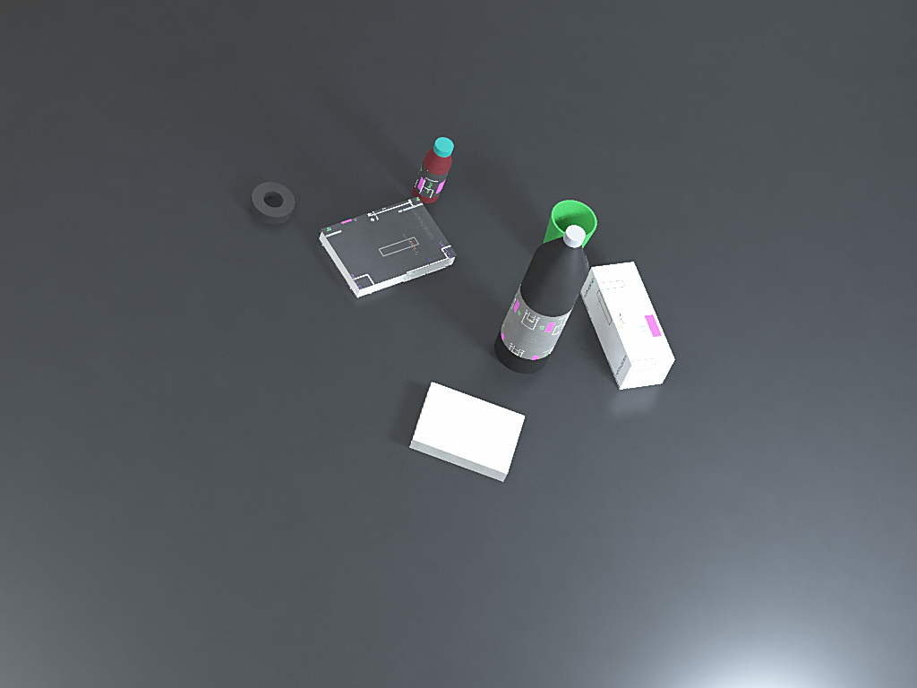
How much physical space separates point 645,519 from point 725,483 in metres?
0.160

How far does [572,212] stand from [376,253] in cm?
32.4

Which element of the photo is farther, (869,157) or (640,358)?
(869,157)

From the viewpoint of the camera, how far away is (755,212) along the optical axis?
543.7 centimetres

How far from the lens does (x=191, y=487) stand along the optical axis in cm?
484.8

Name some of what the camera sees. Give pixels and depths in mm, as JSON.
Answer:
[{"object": "box", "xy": [627, 325], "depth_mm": 5142}]

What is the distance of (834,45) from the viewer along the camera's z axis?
570.6 cm

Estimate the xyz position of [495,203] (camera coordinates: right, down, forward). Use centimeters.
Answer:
(6.0, -22.7, 530.8)

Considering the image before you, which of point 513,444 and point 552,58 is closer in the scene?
point 513,444

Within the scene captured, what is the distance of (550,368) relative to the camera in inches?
202.48

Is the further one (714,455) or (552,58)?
(552,58)

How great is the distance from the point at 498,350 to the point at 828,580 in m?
0.624

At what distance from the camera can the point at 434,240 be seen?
204.74 inches

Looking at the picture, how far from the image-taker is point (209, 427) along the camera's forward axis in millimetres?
4918

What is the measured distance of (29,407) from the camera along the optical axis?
4859mm

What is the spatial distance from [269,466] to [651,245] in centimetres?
81.5

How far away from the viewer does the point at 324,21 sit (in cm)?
544.2

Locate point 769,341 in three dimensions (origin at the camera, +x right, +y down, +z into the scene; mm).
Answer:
(502, -4, 5286)
